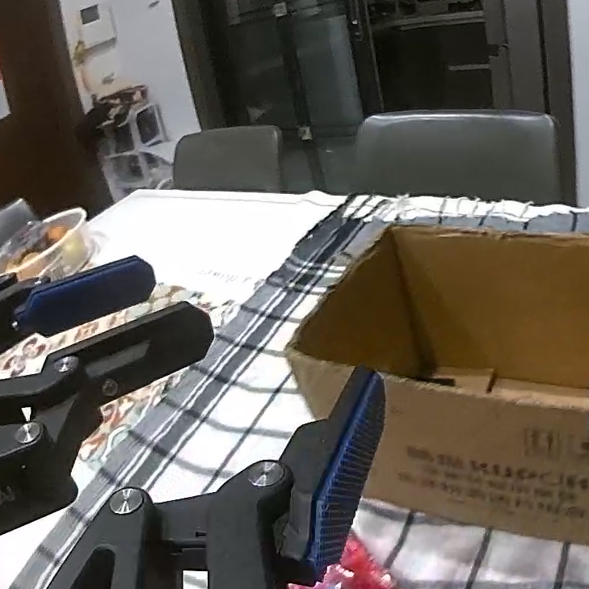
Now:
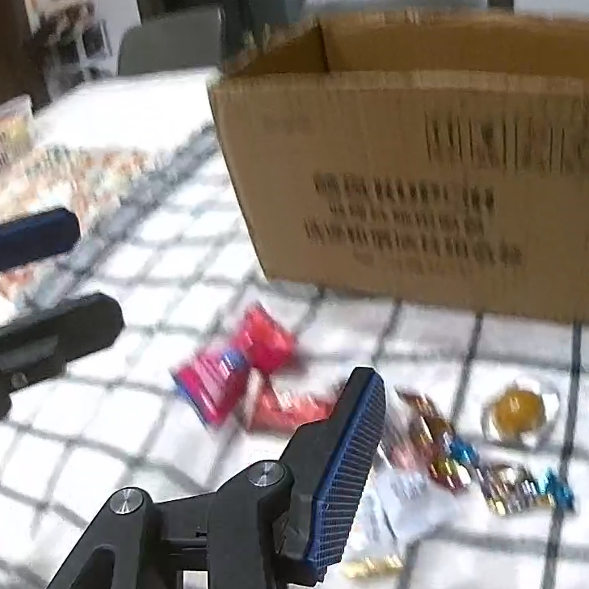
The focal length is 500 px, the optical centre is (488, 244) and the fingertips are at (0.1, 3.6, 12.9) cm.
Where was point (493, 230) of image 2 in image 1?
[585, 501]
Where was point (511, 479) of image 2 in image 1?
out of view
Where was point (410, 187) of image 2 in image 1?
[505, 468]
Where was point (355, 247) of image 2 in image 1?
[448, 494]
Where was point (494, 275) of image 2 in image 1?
[582, 523]
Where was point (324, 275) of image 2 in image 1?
[415, 505]
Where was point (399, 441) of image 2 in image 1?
out of view
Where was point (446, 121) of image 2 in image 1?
[546, 433]
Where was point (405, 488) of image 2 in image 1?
out of view
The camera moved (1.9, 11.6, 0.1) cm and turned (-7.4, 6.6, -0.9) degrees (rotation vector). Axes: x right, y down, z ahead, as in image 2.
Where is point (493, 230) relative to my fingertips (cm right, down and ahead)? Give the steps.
In image 1: (585, 501)
Lens distortion: too large to triangulate
Depth by eye ≈ 26.4 cm
Right of the camera = (x - centre x) * depth / focal length = (493 - 488) * 26.4 / 500 = 0.3 cm
Down from the camera = (y - centre y) * depth / focal length = (230 - 244) * 26.4 / 500 = -0.7 cm
Offset = (right, down, depth) - fingertips = (0.3, -0.7, 26.4) - (0.1, 3.6, 12.9) = (0.2, -4.3, 13.5) cm
Between the fingers? no
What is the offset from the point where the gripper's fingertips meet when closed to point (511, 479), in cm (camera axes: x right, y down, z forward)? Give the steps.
In image 1: out of view, so can't triangulate
Depth by eye ≈ 21.1 cm
Right of the camera ≈ 1.0 cm
Down from the camera ≈ 10.8 cm
Offset = (right, down, depth) - fingertips = (1.0, 10.8, 21.1) - (0.1, 3.6, 12.9) = (0.9, 7.2, 8.2) cm
Between the fingers? no
